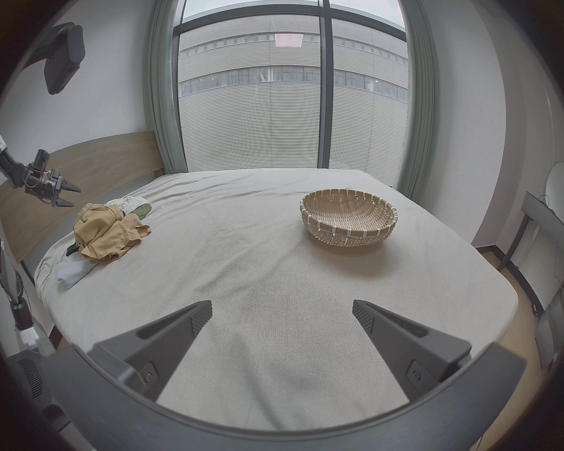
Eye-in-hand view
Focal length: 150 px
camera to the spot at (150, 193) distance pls 80.1cm
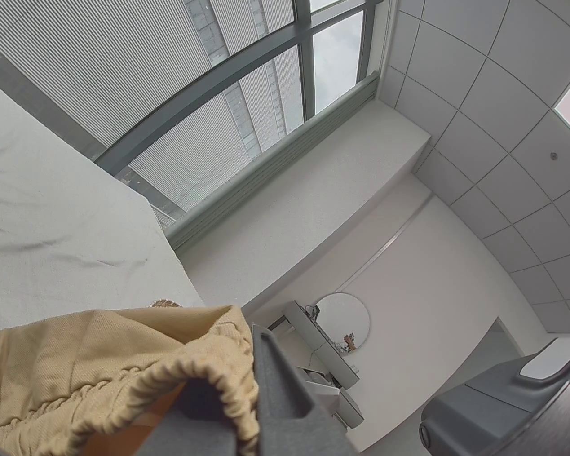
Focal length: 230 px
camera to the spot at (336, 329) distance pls 247.0cm
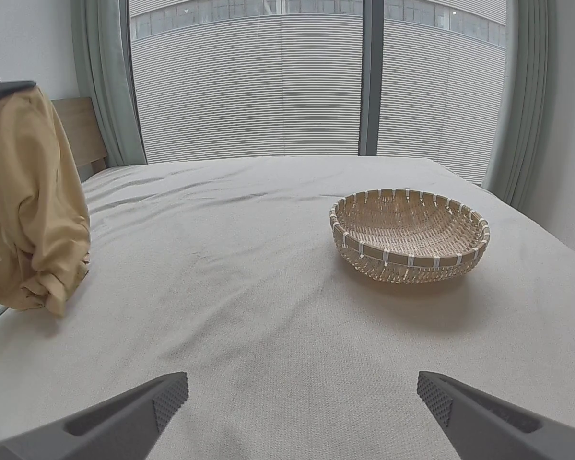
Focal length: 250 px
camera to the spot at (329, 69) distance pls 125.2cm
